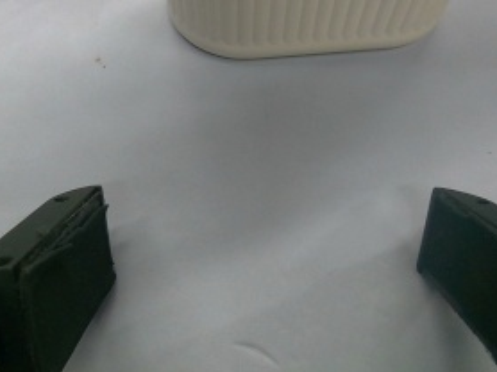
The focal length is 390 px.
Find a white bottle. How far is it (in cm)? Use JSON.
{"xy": [240, 29], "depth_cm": 12.0}
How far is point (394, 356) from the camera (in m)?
0.093
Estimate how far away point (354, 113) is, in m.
0.123
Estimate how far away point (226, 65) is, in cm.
13.1
